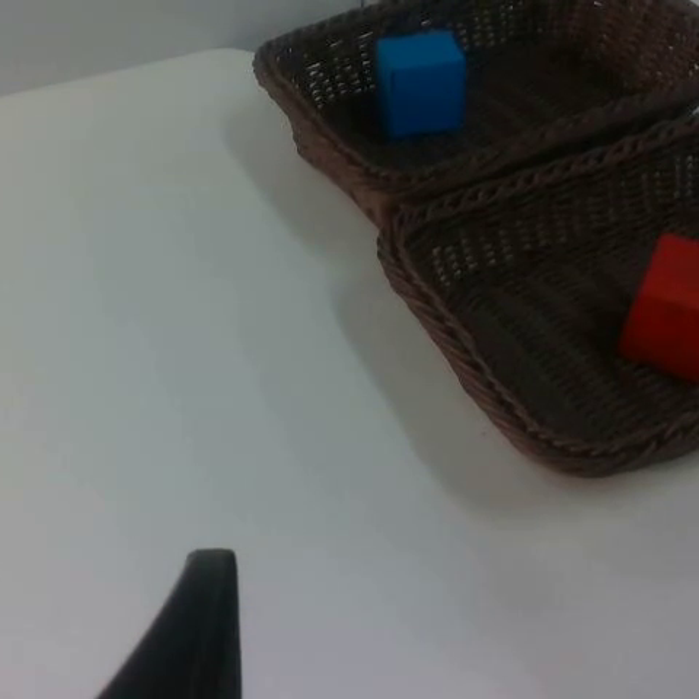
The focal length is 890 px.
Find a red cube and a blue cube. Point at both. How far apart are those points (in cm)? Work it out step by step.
Red cube: pixel (661, 328), depth ≈ 46.0 cm
Blue cube: pixel (418, 66), depth ≈ 58.7 cm
Offset in the image plane ≈ 20.2 cm
Depth offset = 58.7 - 46.0 = 12.7 cm
Total distance = √(offset in the image plane² + depth offset²) = √(20.2² + 12.7²) = 23.9 cm
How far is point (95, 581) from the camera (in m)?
0.440
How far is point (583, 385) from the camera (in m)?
0.479
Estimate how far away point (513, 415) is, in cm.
41.1
